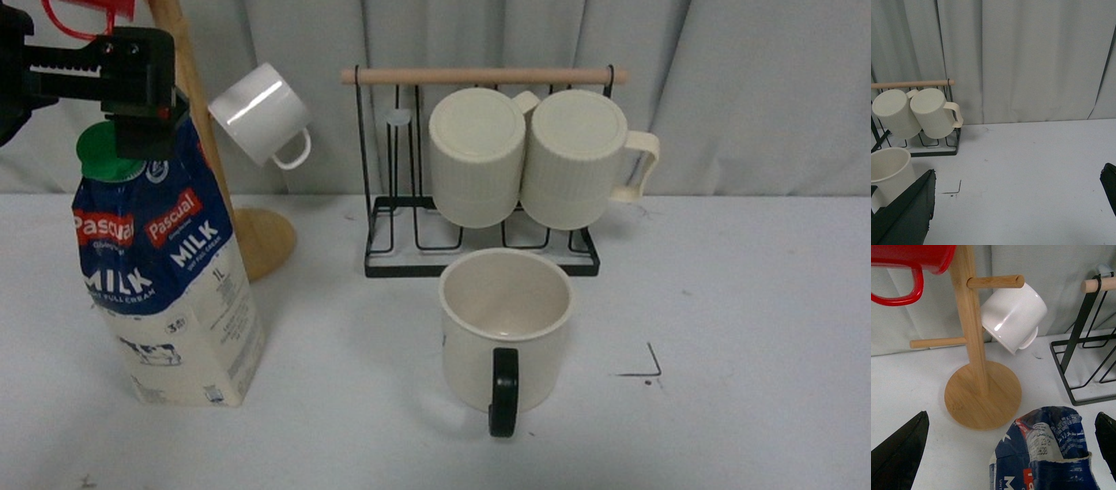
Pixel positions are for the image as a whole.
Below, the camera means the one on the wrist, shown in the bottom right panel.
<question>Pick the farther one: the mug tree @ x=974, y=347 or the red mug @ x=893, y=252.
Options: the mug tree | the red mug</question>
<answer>the mug tree</answer>
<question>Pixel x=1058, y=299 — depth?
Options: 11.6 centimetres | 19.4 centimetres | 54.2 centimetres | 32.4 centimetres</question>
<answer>32.4 centimetres</answer>
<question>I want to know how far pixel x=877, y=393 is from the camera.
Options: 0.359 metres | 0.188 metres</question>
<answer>0.359 metres</answer>
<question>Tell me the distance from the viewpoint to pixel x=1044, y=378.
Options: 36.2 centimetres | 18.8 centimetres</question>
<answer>36.2 centimetres</answer>
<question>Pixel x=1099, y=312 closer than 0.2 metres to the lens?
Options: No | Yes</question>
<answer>No</answer>
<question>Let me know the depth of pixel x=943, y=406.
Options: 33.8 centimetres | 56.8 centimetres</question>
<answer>33.8 centimetres</answer>
